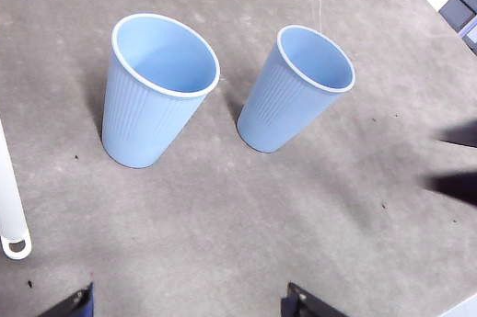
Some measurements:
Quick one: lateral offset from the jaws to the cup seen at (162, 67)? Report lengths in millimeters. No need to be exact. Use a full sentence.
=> The off-center distance of the cup seen at (162, 67) from the gripper centerline is 23 millimeters to the left.
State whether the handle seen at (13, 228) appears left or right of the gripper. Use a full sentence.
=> Relative to the end effector, the handle seen at (13, 228) falls on the left.
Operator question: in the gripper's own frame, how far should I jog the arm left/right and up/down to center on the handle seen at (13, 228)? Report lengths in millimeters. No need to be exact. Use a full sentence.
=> To center the handle seen at (13, 228) on the tool axis, the gripper moves 125 millimeters to the left and 42 millimeters down.
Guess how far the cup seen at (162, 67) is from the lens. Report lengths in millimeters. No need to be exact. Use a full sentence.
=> The z-distance from the camera to the cup seen at (162, 67) is 360 millimeters.
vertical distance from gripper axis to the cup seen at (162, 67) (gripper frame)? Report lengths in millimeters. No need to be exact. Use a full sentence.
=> The up/down move of the end effector in its own frame that lines it up with the cup seen at (162, 67) is 65 millimeters up.
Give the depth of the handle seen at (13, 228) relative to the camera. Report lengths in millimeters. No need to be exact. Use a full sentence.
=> Along the camera's viewing axis, the handle seen at (13, 228) is 299 millimeters out.
